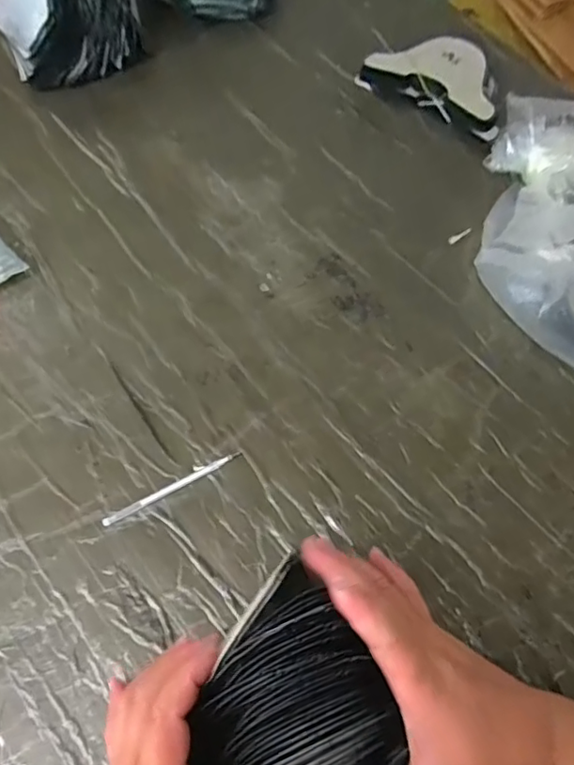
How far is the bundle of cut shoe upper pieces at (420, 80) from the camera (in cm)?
58.1
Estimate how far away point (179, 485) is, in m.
0.431
